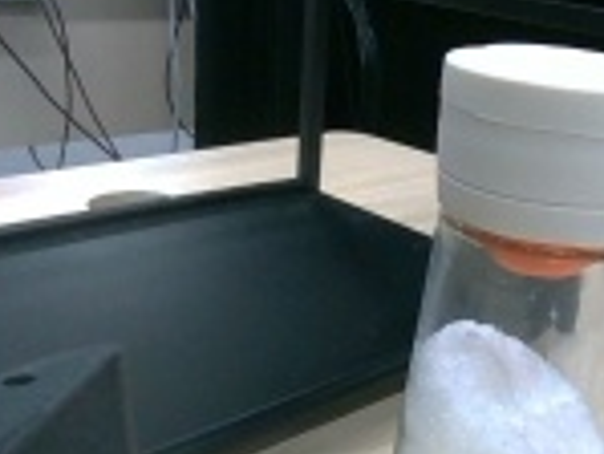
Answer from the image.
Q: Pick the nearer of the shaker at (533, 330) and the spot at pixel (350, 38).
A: The shaker at (533, 330).
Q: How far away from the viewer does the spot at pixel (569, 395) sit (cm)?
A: ~21.3 centimeters.
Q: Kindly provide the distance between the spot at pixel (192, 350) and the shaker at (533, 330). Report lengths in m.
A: ~0.175 meters.
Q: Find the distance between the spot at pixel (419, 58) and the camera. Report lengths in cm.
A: ~146.1 centimeters.
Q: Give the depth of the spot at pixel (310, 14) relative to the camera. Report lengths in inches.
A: ~19.6 inches.
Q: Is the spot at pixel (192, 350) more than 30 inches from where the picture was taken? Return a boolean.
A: False
